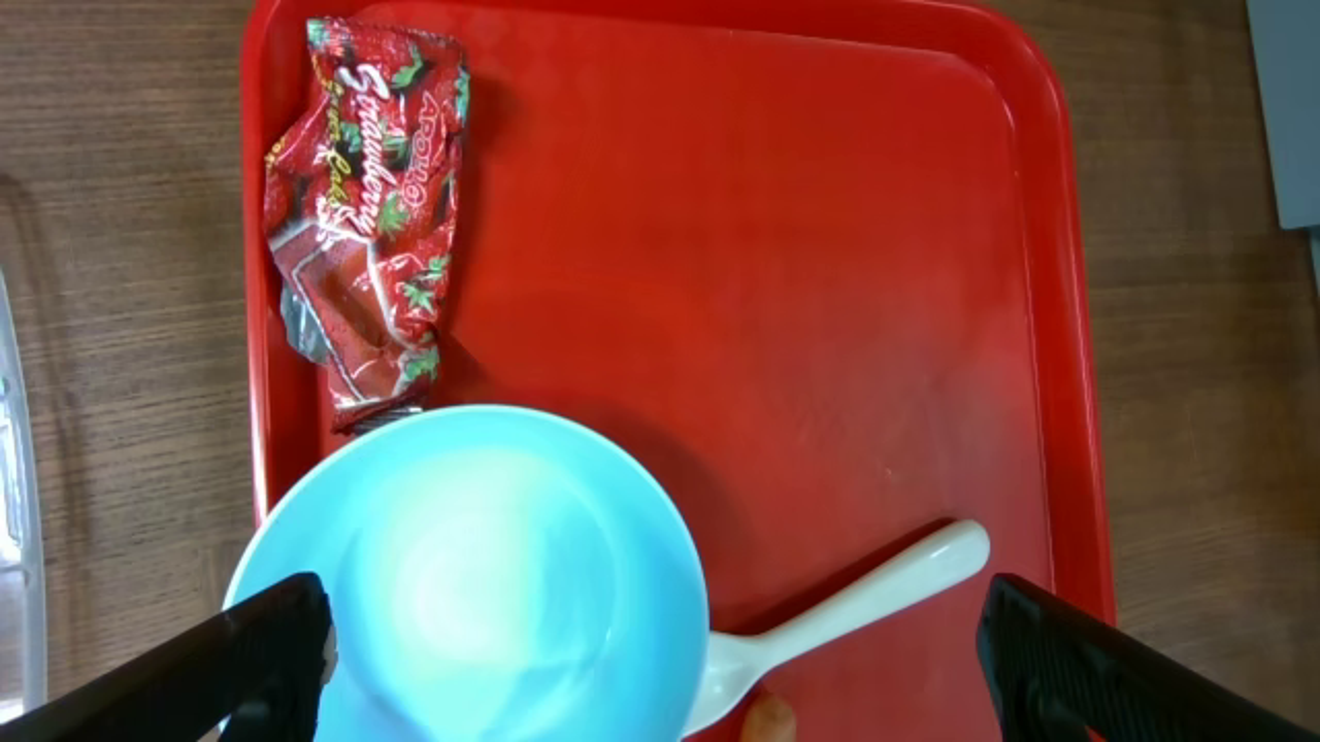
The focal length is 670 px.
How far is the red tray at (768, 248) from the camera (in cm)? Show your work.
Physical size ≈ 30.0 cm
Edge pixels: (250, 371), (1090, 371)
Size in pixels = 1090 − 250 = 840 px
Depth = focal length × physical size ÷ size in pixels = 670 × 30.0 ÷ 840 = 23.9 cm
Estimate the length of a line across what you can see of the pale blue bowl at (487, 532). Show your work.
Physical size ≈ 11.3 cm
Edge pixels: (236, 574), (700, 574)
Size in pixels = 700 − 236 = 464 px
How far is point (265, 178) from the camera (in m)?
0.187
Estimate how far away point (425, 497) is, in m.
0.206
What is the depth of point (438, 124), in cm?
19.9
